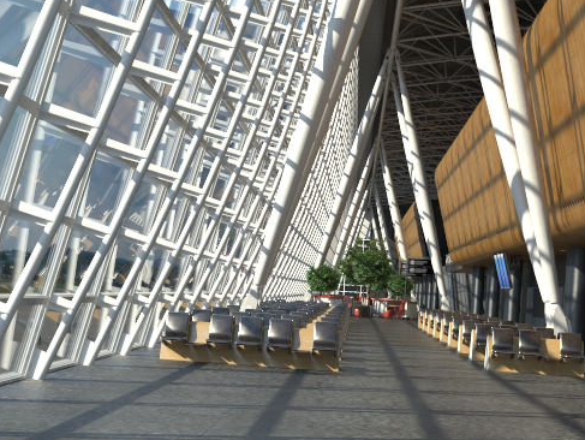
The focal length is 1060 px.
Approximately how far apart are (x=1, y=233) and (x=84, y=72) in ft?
8.32

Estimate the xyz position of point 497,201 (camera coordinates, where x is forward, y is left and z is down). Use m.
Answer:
(35.25, -6.65, -0.58)

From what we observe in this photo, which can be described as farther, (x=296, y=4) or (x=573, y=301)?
(x=573, y=301)

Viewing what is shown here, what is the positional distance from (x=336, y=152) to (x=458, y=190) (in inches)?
399

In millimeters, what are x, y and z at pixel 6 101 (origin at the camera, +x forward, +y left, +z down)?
(8722, 2378, -985)

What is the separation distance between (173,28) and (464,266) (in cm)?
4047

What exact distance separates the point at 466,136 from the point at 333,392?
86.3 feet

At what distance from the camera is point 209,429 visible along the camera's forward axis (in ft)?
34.1

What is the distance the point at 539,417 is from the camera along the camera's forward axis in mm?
13630

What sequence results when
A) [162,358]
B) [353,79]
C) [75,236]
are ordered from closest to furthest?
[75,236] < [162,358] < [353,79]

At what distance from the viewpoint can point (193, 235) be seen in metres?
24.6

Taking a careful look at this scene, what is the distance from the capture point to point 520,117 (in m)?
25.7

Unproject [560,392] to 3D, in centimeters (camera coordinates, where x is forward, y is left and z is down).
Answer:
(1770, -439, 285)

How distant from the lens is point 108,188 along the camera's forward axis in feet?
51.6

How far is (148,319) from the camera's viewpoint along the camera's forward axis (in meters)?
22.1

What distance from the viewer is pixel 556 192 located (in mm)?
25675

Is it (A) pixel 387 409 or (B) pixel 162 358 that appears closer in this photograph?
(A) pixel 387 409

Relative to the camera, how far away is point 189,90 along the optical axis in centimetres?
1927

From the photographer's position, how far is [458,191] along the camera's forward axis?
151 feet

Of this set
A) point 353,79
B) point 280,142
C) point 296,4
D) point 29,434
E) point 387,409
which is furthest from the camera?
point 353,79

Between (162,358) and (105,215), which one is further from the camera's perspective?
(162,358)

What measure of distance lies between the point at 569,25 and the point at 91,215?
435 inches

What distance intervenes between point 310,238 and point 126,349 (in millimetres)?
38092
